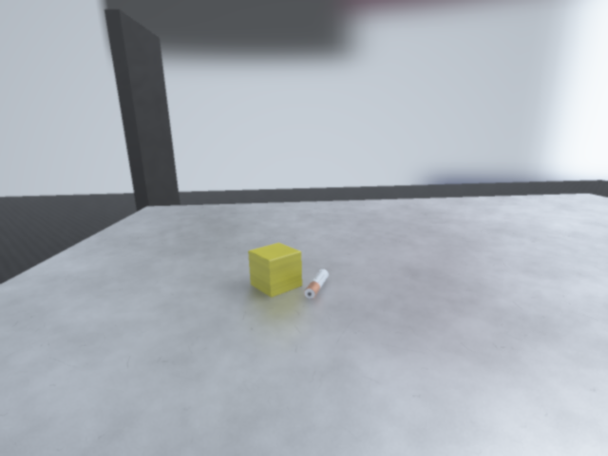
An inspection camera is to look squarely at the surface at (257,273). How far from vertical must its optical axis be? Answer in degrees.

90

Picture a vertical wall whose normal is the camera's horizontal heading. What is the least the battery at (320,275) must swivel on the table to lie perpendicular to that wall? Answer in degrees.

19

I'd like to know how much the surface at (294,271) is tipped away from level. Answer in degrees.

90

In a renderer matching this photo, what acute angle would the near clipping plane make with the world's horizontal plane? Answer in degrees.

74

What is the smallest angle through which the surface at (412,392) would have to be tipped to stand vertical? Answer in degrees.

90

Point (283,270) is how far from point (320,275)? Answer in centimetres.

3.8

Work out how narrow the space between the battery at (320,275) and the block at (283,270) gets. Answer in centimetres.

0.9

